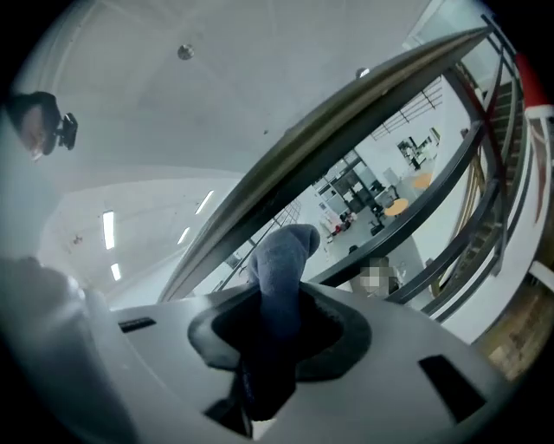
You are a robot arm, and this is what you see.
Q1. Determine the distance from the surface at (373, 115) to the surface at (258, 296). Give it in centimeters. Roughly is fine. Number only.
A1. 29

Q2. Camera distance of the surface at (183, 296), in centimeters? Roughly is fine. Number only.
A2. 38

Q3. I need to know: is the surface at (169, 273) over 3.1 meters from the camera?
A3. yes

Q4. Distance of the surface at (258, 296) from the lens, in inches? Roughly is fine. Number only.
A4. 4

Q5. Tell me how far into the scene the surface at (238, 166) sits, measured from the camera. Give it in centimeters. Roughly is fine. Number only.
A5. 312

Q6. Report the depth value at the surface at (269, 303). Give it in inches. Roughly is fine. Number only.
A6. 4

